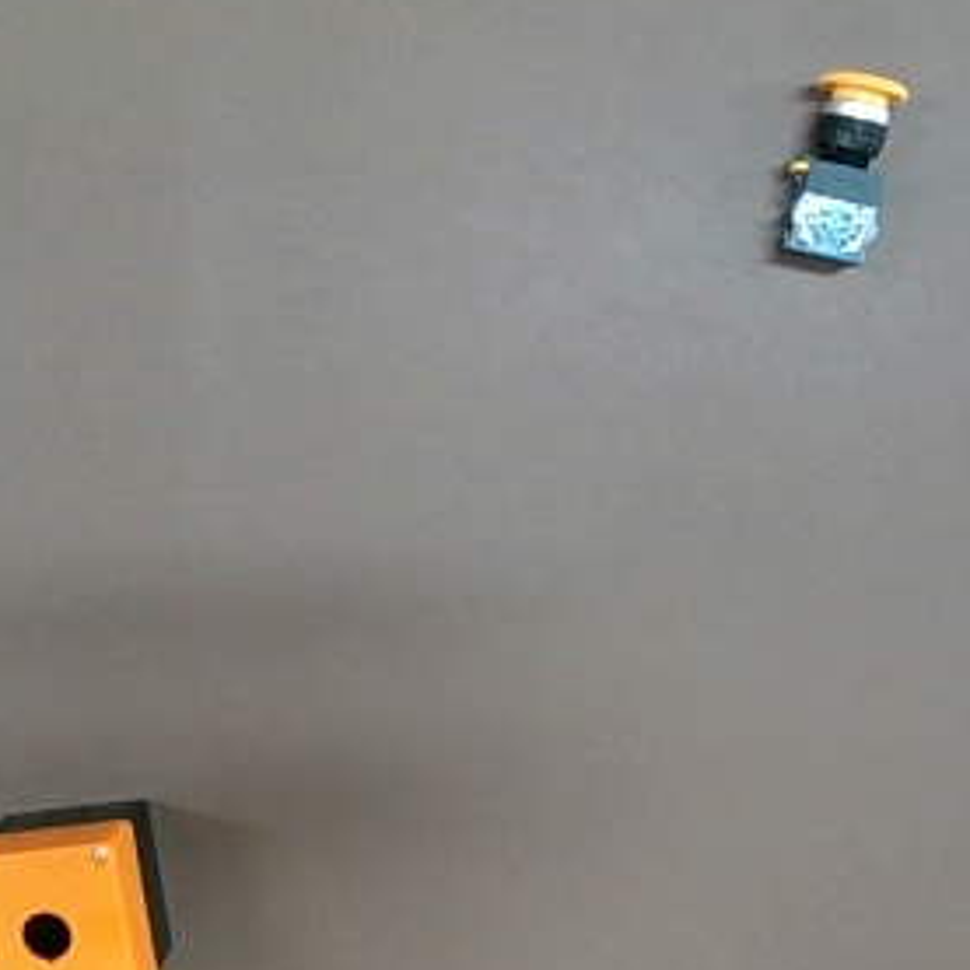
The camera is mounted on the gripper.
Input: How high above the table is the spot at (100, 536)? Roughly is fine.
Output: It's 0 inches up.
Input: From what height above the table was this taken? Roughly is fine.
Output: The camera is at 24 inches.
